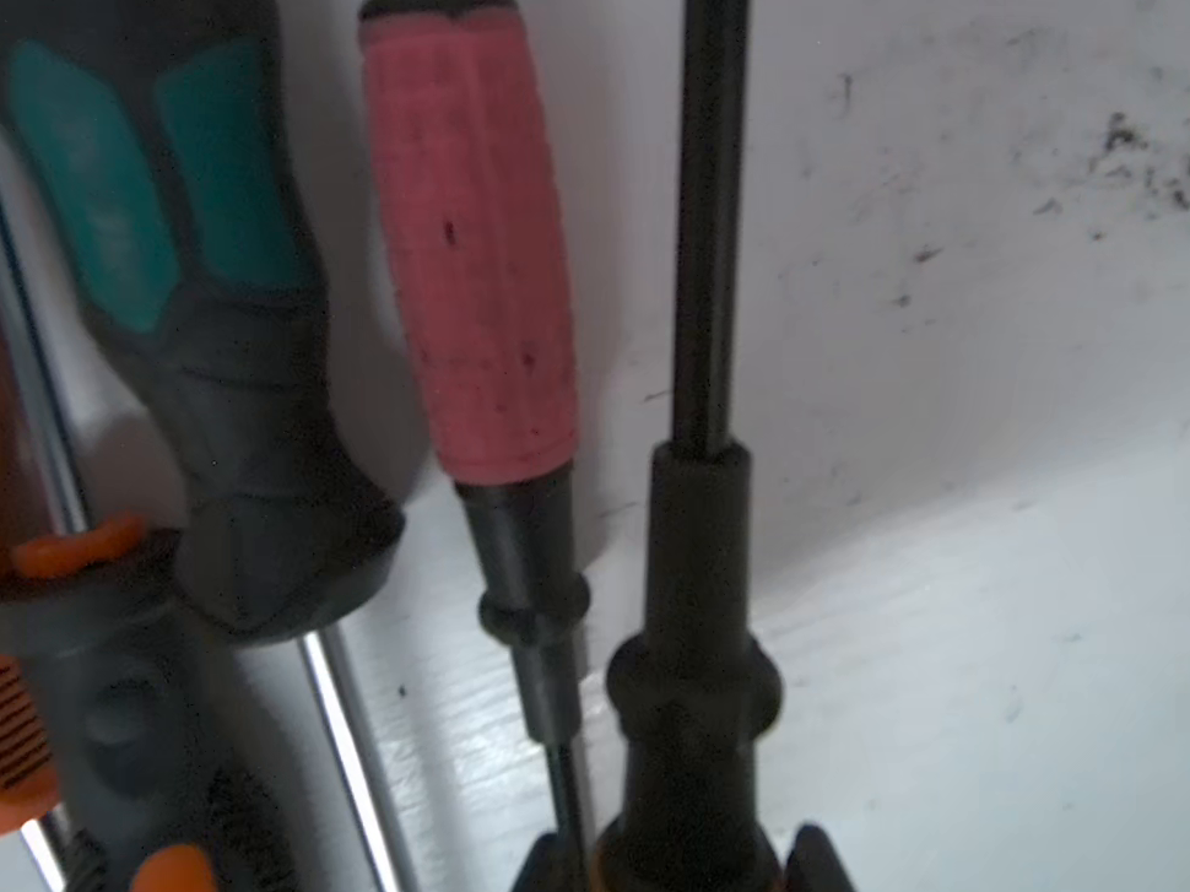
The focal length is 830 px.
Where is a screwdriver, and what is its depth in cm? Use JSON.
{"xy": [472, 227], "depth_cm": 9.5}
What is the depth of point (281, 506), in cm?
10.0
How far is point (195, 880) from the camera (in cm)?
10.9
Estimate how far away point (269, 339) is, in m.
0.10
